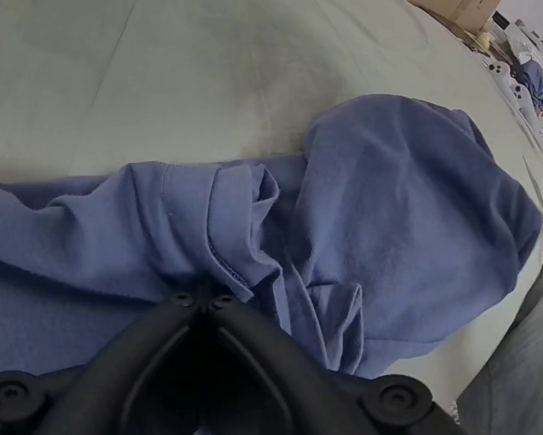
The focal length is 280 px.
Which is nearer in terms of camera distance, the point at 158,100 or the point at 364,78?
the point at 158,100

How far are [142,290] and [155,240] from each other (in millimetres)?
24

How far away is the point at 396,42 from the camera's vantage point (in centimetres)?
32.8

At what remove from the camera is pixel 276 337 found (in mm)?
78

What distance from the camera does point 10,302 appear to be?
8.6 centimetres

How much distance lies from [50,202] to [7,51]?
0.160 meters

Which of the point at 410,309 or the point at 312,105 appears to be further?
the point at 312,105

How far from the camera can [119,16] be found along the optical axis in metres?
0.174

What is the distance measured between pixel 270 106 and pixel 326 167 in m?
0.072

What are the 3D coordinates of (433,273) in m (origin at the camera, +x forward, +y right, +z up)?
(0.149, 0.094, -0.036)

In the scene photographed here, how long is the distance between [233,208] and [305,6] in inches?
12.11

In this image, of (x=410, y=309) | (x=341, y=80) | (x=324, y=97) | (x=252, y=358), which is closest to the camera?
(x=252, y=358)

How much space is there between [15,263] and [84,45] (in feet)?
0.549

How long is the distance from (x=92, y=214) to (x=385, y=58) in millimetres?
336

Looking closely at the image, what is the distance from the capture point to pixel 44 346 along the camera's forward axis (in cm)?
8.7

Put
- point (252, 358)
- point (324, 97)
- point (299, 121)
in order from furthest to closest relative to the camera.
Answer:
1. point (324, 97)
2. point (299, 121)
3. point (252, 358)

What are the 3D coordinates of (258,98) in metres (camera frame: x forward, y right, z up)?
(0.184, -0.007, 0.082)

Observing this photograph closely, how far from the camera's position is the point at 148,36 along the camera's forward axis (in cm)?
17.4

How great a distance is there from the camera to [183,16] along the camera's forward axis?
0.198 meters

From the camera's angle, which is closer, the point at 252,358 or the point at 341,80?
the point at 252,358

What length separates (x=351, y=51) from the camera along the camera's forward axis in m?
0.262

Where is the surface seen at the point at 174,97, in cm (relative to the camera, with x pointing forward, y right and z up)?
(16.0, -6.0, 7.6)

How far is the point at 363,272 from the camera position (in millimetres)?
139
